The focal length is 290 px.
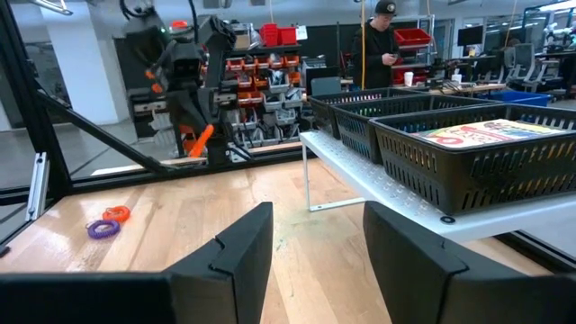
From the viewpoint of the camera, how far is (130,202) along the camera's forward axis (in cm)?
61.4

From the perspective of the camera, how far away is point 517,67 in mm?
4548

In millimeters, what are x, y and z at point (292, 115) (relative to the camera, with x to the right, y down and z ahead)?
(17, -388, 2357)

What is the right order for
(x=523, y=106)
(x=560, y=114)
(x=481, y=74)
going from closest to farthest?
(x=560, y=114)
(x=523, y=106)
(x=481, y=74)

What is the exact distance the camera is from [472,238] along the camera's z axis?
0.643 feet

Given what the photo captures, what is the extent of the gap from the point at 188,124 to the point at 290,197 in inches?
9.21

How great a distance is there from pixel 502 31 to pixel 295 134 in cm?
448.0

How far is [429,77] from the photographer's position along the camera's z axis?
10.160 ft

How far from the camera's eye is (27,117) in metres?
0.607

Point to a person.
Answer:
(375, 43)

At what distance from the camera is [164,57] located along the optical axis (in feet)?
1.528

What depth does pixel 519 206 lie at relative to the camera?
203mm

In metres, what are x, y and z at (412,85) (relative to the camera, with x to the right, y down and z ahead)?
(1.252, -0.803, 2.960)

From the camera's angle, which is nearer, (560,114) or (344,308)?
(560,114)

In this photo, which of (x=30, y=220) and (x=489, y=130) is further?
(x=30, y=220)

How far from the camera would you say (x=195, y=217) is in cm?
52.9

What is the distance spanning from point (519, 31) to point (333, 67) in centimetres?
430.3

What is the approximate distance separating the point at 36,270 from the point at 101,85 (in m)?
4.918
